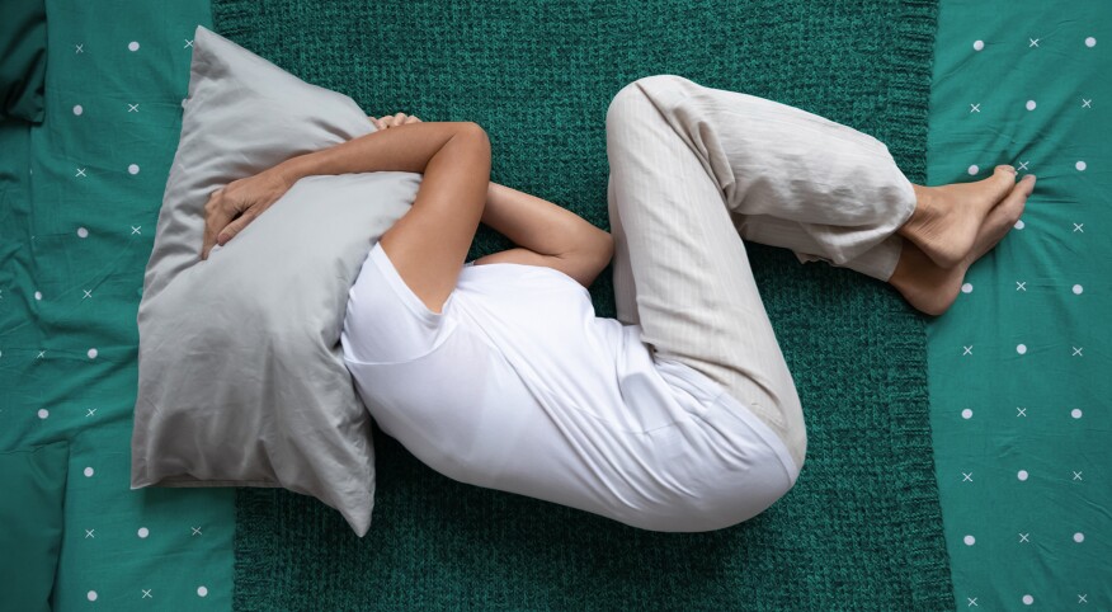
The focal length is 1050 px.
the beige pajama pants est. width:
42 centimeters
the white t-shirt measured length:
62 centimeters
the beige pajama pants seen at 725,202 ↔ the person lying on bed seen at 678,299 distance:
20 centimeters
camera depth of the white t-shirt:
138 centimeters
